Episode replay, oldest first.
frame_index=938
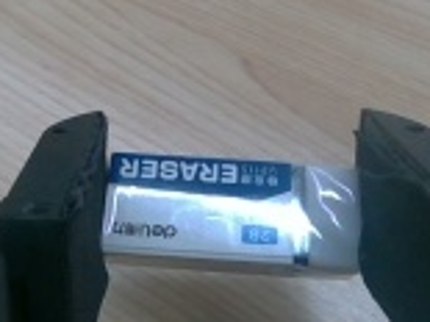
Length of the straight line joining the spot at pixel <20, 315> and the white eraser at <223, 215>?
31mm
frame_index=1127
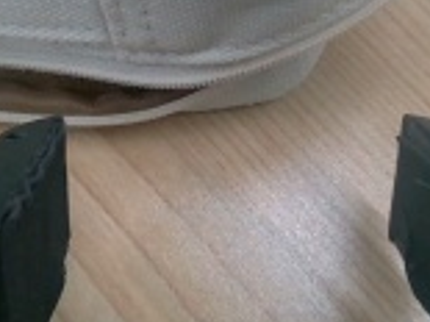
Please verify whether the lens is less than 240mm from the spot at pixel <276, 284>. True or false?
True
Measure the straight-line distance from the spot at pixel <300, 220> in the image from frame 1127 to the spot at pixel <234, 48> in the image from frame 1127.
40mm
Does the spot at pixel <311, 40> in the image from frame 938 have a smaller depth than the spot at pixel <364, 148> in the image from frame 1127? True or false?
False
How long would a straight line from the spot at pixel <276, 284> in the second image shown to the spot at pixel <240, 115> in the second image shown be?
37mm
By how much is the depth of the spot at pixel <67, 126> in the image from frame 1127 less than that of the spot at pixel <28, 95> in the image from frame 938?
26mm
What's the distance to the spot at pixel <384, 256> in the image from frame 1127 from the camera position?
121mm
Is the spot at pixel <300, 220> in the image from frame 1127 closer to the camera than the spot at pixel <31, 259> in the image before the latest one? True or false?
False
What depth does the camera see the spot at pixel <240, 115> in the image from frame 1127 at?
133mm
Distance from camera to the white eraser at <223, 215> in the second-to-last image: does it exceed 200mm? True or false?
False
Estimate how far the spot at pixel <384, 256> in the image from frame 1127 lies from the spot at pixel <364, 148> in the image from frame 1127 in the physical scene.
23mm
